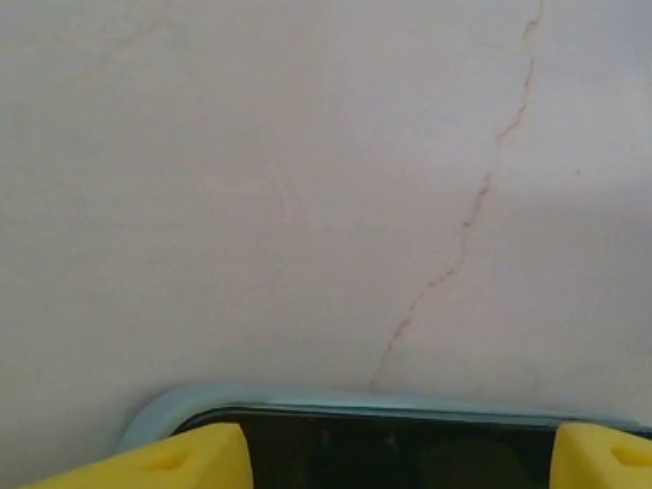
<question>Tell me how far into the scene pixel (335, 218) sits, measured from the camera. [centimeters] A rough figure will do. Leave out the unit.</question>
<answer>13</answer>
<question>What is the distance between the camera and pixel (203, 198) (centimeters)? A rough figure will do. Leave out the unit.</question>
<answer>12</answer>
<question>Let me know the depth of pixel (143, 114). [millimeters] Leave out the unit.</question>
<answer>111</answer>
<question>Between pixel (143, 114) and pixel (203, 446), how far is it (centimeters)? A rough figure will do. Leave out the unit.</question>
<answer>5</answer>
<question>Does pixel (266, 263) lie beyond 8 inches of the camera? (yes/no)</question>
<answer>no</answer>
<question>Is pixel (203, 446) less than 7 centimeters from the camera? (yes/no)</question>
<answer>no</answer>
